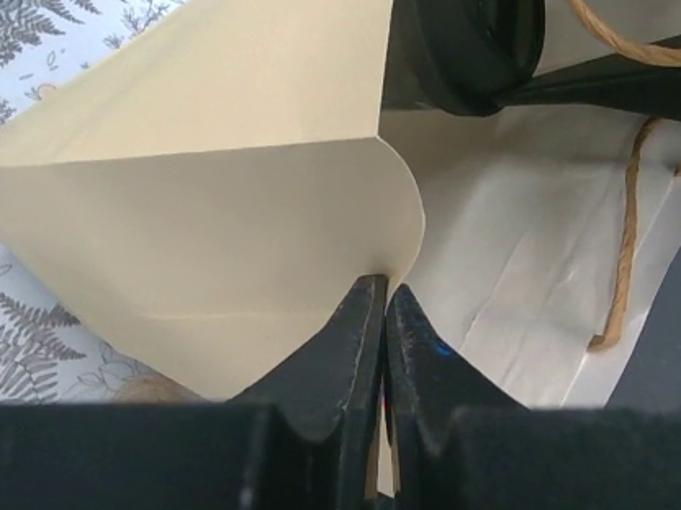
Prompt: How far off is the point at (374, 353) from whoever took this picture, in mm? Roughly is fine. Spell it out.
Response: One hundred one millimetres

Prompt: What is the distance between the camera and the point at (599, 44), in mm? Roughly is fine. Spell it out.
Response: Two hundred thirty-seven millimetres

Prompt: I'm wondering how far the point at (284, 177) is from the point at (97, 373). Answer in mm. Roughly is fine. Spell it out.
Response: Two hundred fifty-four millimetres

Prompt: please estimate depth for the point at (203, 308)
Answer in mm. Roughly is fine. Spell it out.
Response: Two hundred two millimetres

